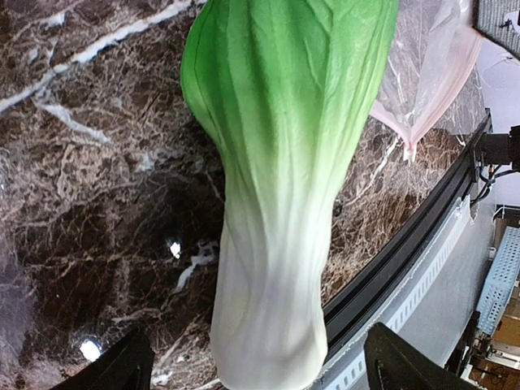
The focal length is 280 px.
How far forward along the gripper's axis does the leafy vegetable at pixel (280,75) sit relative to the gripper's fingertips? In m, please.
About 0.024 metres.
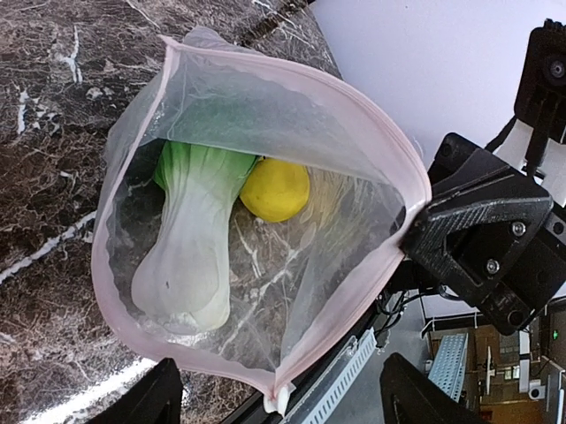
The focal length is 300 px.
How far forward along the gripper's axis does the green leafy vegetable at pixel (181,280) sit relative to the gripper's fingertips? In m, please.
About 0.057 metres.
